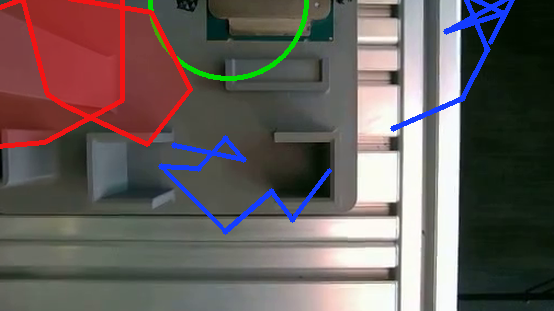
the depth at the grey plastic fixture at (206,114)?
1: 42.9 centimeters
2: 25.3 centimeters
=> 2
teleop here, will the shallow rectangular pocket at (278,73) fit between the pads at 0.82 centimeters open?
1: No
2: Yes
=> 1
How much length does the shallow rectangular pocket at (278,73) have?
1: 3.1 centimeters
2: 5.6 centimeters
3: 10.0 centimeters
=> 2
